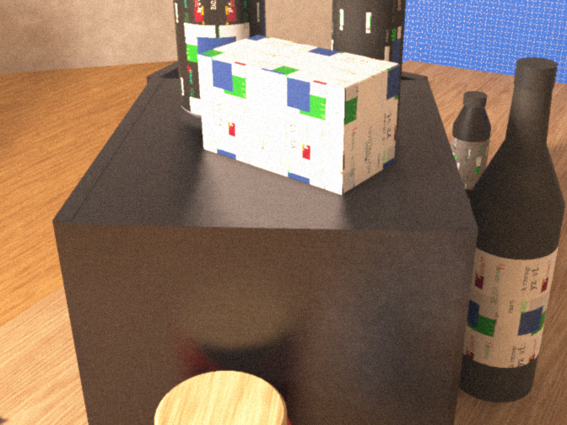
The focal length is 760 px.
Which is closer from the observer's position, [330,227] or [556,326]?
[330,227]

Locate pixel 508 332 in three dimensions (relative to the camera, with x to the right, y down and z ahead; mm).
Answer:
(191, 102, 644)

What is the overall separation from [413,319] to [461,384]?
238 mm

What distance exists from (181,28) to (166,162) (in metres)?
0.119

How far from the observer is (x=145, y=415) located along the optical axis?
540 mm

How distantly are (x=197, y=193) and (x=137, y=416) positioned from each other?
168mm

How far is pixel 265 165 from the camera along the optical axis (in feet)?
1.757

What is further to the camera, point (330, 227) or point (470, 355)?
point (470, 355)

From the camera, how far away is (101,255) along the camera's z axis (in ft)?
1.573

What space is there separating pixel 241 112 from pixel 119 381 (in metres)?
0.206

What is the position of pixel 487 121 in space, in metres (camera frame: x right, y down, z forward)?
(0.268, -0.120, 0.996)

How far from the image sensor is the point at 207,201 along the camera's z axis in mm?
495

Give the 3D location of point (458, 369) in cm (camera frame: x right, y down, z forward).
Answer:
(11.7, 10.6, 50.8)

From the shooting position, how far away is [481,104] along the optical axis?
984 mm

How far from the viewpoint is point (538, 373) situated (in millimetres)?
714

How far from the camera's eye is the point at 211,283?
48.4 cm

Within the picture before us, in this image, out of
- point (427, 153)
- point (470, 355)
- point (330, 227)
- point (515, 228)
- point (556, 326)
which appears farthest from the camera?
point (556, 326)

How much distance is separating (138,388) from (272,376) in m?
0.095

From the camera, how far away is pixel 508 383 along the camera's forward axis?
2.197 feet

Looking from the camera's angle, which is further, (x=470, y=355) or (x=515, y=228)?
(x=470, y=355)

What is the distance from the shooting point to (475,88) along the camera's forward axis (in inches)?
56.79

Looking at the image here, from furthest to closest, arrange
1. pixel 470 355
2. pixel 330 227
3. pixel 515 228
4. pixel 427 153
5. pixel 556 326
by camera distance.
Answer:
pixel 556 326 → pixel 470 355 → pixel 515 228 → pixel 427 153 → pixel 330 227

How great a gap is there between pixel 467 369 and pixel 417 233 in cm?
27.1
